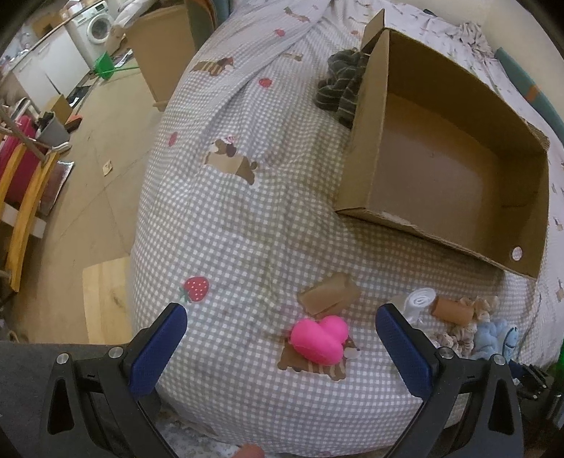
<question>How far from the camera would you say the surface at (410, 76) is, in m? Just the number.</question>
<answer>0.178</answer>
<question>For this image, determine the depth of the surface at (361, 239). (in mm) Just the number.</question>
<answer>204</answer>
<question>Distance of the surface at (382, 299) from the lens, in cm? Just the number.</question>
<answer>19.1</answer>
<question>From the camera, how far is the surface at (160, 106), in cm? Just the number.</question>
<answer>78.3</answer>
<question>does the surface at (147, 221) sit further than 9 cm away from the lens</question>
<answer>Yes.</answer>
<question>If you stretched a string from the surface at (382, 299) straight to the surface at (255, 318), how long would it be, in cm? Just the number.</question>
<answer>12.0</answer>
